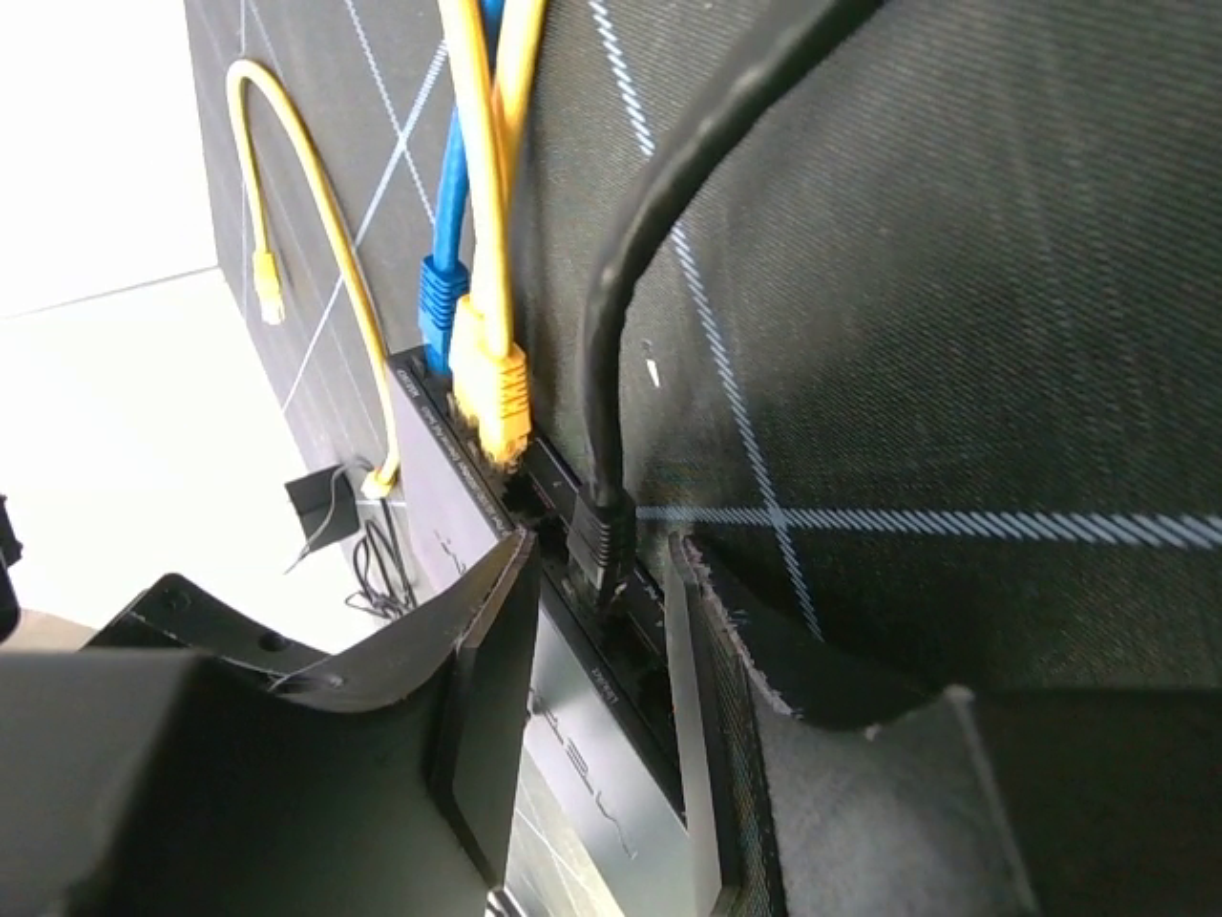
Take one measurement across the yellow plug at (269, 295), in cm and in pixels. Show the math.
Physical size ≈ 4.4 cm
Edge pixels: (260, 251), (275, 323)
Size in the image = √((275 − 260)² + (323 − 251)²) = 74 px
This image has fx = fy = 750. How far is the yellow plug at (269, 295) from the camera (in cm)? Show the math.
Depth = focal length × physical size ÷ size in the image = 750 × 4.4 ÷ 74 = 44.6 cm
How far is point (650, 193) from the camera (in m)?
0.077
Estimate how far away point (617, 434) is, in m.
0.122
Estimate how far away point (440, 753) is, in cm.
7.1
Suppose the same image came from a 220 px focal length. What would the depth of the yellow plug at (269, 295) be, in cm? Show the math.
Depth = focal length × physical size ÷ size in the image = 220 × 4.4 ÷ 74 = 13.1 cm
